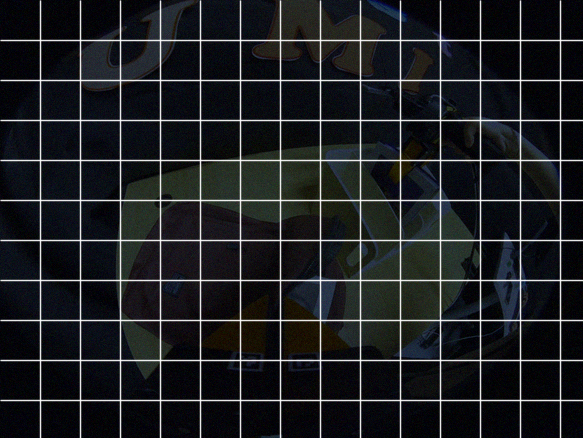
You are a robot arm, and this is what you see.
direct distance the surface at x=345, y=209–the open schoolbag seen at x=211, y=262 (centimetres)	27.3
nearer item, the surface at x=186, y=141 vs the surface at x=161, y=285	surface at x=161, y=285
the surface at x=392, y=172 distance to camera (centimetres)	35.3
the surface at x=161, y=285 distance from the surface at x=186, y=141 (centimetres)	42.4
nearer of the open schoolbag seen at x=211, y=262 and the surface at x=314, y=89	open schoolbag seen at x=211, y=262
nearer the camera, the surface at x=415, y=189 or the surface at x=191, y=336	surface at x=191, y=336
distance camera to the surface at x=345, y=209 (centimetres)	37.2
